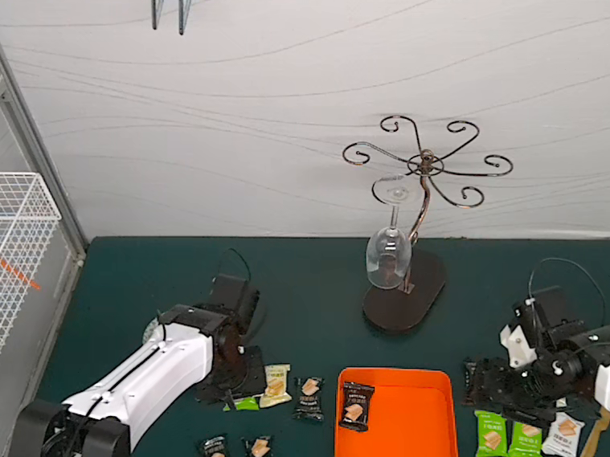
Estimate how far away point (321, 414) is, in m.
0.975
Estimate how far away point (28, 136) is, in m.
1.035
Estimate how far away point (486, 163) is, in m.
0.889
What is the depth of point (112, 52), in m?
0.947
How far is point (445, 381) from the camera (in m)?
0.965
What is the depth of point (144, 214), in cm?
119.9
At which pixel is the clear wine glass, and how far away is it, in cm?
(389, 248), 89.9 cm
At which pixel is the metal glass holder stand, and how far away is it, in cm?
(424, 281), 114.4 cm
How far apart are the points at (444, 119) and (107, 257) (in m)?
0.742
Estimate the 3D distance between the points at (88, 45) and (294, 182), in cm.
42.1
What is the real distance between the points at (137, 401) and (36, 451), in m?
0.089
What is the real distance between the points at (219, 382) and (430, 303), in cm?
48.8
